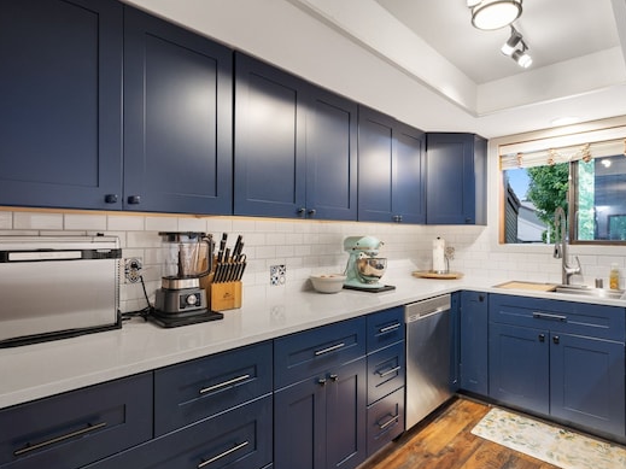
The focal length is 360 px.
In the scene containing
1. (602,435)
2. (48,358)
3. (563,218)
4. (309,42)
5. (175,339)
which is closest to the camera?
(48,358)

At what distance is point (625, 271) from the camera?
2.72 meters

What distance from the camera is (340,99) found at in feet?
7.77

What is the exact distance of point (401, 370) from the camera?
7.41ft

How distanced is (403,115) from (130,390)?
248 centimetres

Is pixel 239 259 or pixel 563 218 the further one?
pixel 563 218

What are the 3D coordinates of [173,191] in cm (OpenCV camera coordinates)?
(-60, -19, 158)

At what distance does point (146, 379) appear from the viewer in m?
1.16

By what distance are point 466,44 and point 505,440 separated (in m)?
2.49

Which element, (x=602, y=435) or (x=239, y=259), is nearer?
(x=239, y=259)

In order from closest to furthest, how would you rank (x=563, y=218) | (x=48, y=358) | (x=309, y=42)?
(x=48, y=358) → (x=309, y=42) → (x=563, y=218)

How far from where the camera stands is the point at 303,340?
1.65 metres

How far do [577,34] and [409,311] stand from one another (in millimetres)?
1870

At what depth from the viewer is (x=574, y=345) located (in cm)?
239

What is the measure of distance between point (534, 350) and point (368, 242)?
1410 millimetres

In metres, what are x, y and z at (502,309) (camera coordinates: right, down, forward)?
(1.42, 0.56, 2.69)

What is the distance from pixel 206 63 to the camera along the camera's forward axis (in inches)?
66.4

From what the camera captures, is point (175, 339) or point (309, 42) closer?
point (175, 339)

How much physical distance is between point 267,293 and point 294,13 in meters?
1.52

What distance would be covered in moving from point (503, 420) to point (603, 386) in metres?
0.67

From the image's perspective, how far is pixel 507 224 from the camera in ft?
11.2

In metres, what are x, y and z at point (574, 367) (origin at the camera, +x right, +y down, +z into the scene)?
(1.75, 0.89, 2.39)

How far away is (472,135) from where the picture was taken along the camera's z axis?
10.6 ft
